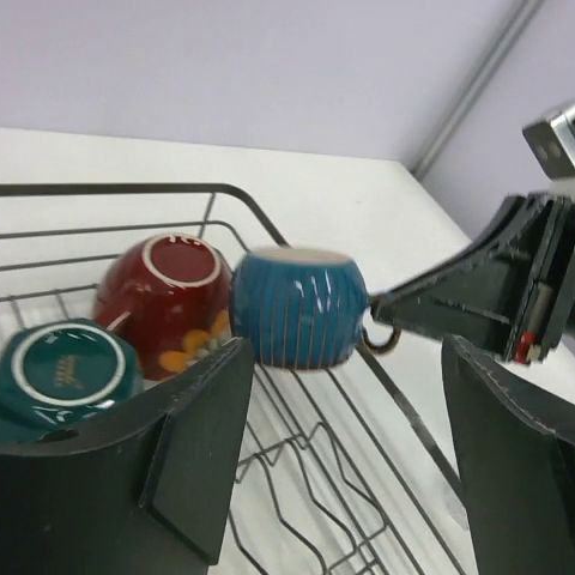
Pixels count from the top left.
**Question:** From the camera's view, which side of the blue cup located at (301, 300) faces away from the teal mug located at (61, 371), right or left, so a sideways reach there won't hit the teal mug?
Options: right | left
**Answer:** right

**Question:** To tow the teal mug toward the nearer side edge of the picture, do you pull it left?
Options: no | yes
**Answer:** yes

